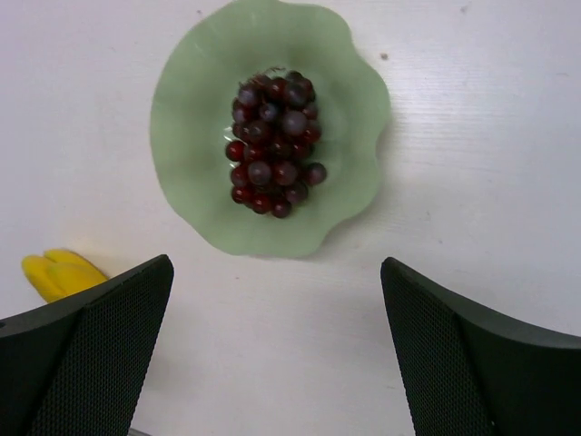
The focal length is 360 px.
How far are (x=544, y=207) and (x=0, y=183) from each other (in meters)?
0.672

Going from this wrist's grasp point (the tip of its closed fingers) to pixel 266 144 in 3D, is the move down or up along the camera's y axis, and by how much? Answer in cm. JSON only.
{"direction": "up", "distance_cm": 8.2}

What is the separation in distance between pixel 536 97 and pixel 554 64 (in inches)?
1.08

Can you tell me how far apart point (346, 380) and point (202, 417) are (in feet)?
0.651

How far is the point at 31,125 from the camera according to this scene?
0.476 meters

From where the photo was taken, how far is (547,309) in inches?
12.04

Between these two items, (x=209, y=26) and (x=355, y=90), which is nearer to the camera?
(x=355, y=90)

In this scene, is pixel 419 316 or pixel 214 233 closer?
pixel 419 316

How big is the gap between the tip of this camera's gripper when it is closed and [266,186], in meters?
0.167

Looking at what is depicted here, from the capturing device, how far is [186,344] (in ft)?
1.432

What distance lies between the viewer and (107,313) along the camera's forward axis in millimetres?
96

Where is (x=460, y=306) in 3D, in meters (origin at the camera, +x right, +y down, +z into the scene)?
(0.045, 0.022, 0.093)

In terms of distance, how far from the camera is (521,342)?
6.2 cm

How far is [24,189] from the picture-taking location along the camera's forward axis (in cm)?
49.7

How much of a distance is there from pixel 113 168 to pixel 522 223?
0.447 m

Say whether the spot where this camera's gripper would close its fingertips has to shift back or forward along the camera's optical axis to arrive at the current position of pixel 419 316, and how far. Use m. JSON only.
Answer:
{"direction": "back", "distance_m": 0.044}

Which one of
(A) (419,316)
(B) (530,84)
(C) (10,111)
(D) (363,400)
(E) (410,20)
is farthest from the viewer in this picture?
(C) (10,111)

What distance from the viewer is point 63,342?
3.06 inches

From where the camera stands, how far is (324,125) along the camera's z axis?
34.5cm

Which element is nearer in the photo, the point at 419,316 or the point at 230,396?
the point at 419,316

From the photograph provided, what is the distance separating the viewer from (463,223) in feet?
1.048

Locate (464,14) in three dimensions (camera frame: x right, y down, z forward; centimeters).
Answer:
(14.8, -17.8, 29.9)

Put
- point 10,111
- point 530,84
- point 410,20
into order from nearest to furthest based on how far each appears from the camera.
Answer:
point 530,84 → point 410,20 → point 10,111

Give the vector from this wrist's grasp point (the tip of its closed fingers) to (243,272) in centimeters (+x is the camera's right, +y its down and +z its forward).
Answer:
(-4.6, 3.9, 24.9)

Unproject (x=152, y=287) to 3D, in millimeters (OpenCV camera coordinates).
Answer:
(-50, 23, 129)

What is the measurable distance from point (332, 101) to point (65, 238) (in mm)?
401

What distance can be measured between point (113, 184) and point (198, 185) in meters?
0.158
